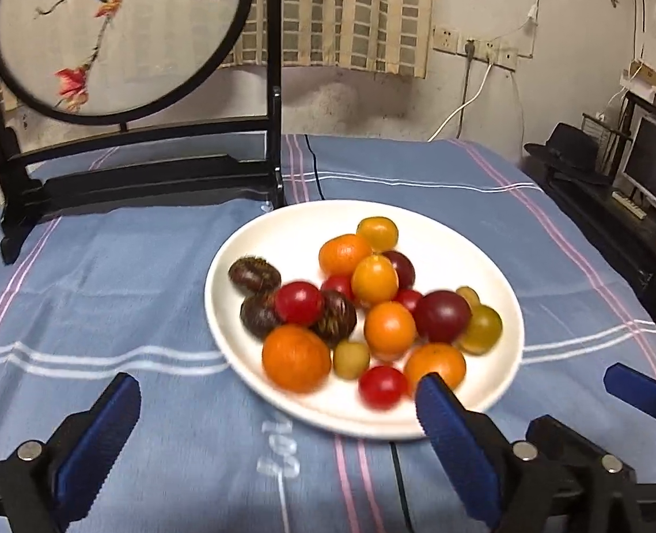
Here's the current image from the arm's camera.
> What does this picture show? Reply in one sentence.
It shows a round white plate holding orange, red, green and dark brown fruit-like items on a cloth-covered table, with black and blue gripper fingers in the foreground and a black-framed round decorative screen behind.
> farther from camera: the soft blue striped tablecloth located at (81, 276) than pixel (174, 340)?
Yes.
> i need the depth for pixel (73, 446)
(in mm)
~59 millimeters.
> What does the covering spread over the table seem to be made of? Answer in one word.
Fabric
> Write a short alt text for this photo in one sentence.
A white plate of small, colourful fruits sits on a blue striped cloth between dark robot grippers.
